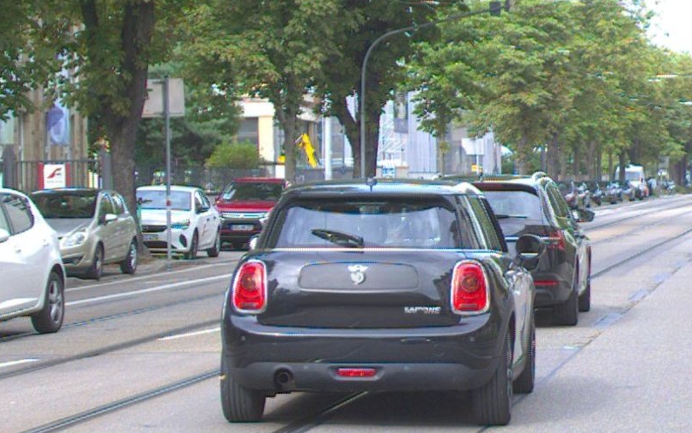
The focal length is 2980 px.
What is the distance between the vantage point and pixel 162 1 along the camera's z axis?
54.9m

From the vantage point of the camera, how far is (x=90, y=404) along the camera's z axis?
1916 cm

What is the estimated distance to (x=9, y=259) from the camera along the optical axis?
1065 inches

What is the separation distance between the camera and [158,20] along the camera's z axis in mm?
54997

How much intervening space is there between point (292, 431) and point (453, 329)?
1.16m

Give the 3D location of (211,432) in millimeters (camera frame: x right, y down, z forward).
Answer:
(-758, 1211, 16937)

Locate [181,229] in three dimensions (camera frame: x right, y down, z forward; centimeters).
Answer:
(-320, 25, 5835)

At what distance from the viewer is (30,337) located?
1064 inches

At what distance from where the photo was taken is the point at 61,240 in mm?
28566

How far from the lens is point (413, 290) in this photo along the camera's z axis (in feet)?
54.5

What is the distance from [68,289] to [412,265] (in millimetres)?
12415

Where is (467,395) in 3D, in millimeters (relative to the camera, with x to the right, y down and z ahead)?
(681, 992, 16704)

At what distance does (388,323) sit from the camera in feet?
54.2

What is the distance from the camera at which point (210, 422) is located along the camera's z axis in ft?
57.6

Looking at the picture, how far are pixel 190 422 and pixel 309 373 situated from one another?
4.37ft

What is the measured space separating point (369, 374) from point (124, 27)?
38784 mm

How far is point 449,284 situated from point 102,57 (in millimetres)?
39028
